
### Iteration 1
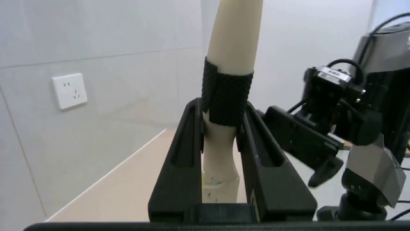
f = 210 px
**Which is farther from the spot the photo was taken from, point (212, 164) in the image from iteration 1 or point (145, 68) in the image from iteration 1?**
Point (145, 68) in the image from iteration 1 sits farther back.


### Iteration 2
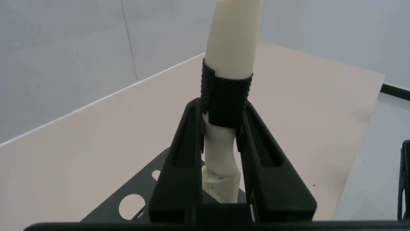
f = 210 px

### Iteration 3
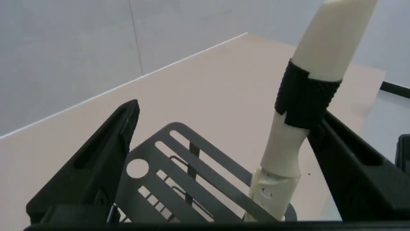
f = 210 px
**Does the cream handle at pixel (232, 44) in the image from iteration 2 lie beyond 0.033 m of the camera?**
yes

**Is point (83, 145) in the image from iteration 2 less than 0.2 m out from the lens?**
no

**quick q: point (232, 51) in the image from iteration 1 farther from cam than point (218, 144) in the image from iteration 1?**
no

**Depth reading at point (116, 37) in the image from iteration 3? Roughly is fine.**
Roughly 0.50 m.

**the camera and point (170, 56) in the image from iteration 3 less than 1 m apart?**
yes

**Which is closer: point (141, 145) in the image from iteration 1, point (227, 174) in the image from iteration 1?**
Point (227, 174) in the image from iteration 1 is closer.

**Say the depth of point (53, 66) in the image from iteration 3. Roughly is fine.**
The camera is 0.43 m from point (53, 66) in the image from iteration 3.

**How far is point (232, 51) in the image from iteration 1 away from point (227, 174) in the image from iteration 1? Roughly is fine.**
approx 0.07 m

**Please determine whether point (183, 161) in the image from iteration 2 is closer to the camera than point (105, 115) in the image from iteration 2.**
yes

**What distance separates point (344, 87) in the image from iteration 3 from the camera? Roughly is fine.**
Looks like 0.63 m.

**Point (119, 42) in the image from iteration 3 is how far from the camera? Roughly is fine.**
About 0.51 m.

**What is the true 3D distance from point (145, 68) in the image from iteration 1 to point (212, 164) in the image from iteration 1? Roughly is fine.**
They're about 0.71 m apart.

